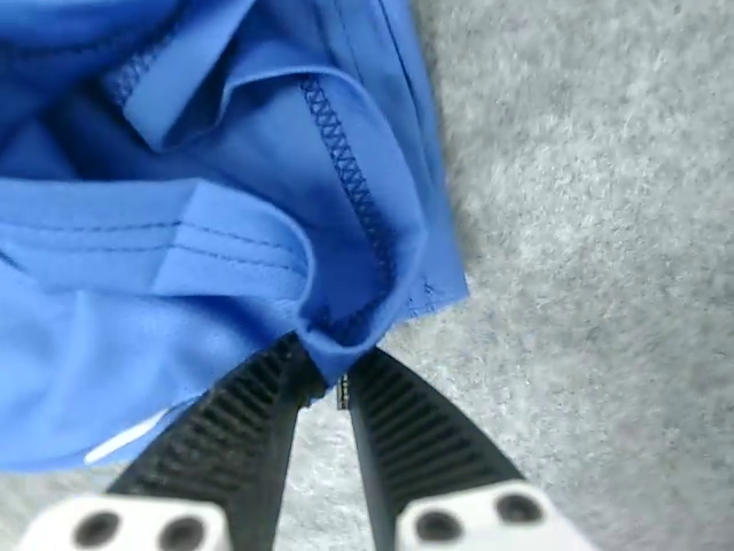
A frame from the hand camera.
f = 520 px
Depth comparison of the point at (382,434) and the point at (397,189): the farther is the point at (397,189).
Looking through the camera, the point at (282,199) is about 5.6 inches away.
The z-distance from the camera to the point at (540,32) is 5.2 inches.
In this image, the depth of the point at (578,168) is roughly 5.8 inches.
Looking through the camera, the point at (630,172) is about 5.8 inches away.
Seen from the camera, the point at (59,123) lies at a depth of 5.3 inches.
